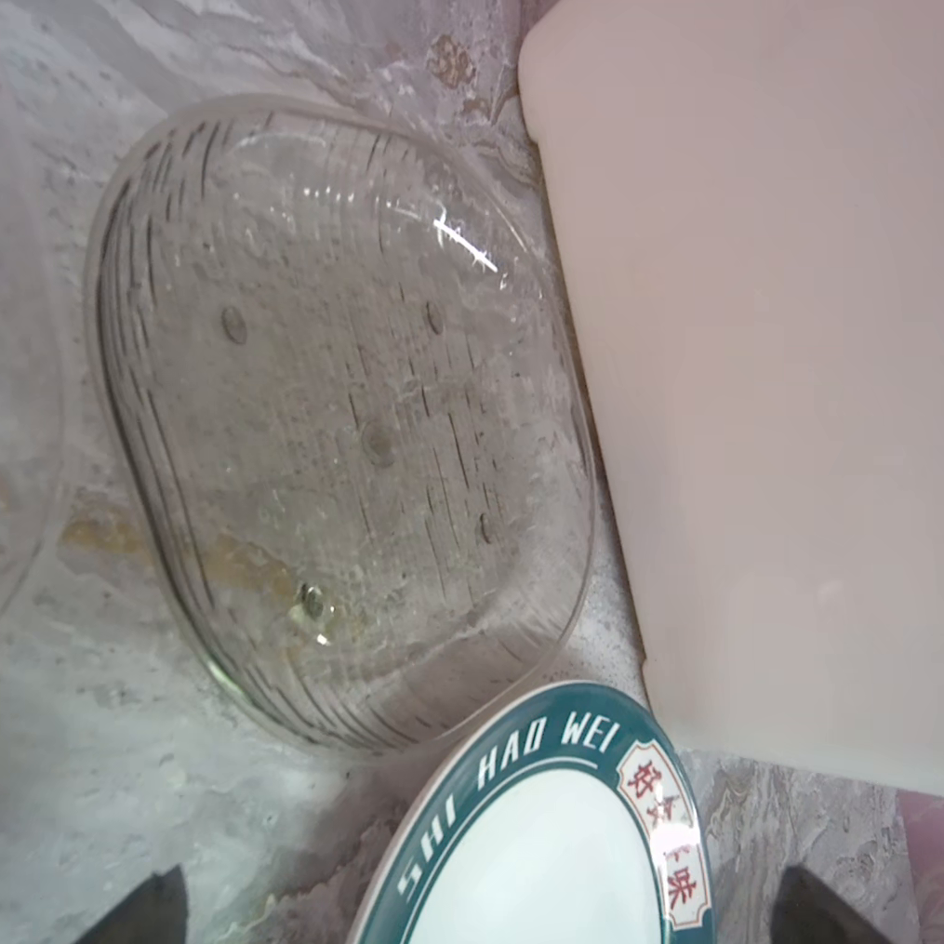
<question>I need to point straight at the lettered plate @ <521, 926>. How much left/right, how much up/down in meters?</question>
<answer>right 0.013 metres, then down 0.093 metres</answer>
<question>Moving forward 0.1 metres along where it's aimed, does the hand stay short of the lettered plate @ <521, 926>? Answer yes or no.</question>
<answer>no</answer>
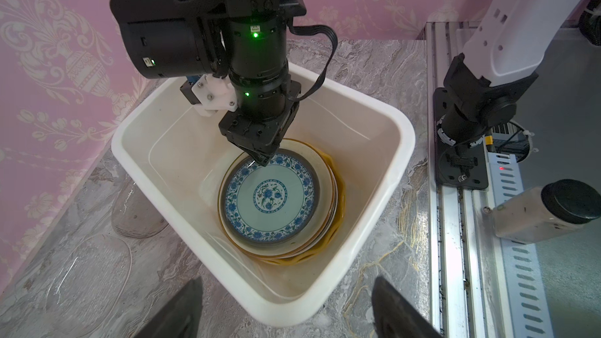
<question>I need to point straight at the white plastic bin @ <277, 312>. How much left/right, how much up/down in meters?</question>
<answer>left 0.007 metres, then down 0.084 metres</answer>
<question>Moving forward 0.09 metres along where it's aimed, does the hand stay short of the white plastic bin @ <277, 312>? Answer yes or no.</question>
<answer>no</answer>
